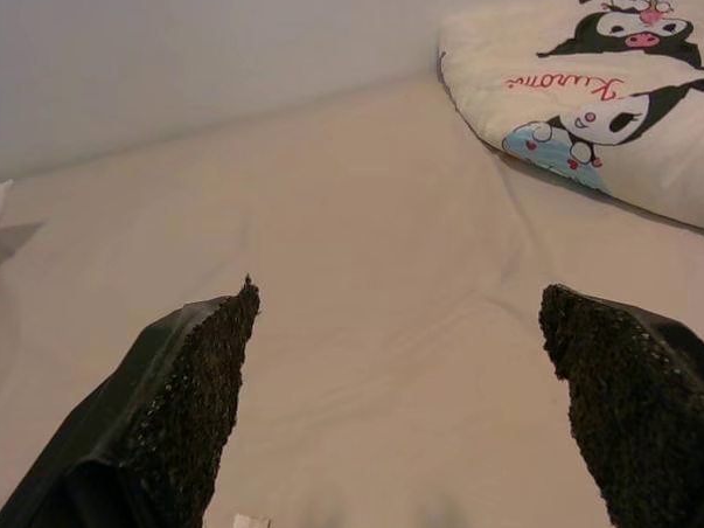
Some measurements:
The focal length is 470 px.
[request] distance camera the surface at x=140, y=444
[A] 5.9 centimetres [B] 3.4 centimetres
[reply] A
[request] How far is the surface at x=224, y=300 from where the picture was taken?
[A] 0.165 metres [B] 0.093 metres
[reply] B
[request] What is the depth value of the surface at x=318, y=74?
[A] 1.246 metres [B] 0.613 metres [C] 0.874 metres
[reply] C
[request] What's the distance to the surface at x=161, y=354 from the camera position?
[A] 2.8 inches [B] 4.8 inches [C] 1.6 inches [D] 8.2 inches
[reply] A
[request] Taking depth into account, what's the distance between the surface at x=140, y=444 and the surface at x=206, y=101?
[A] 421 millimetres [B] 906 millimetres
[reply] B
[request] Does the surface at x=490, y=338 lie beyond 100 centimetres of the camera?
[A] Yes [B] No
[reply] B
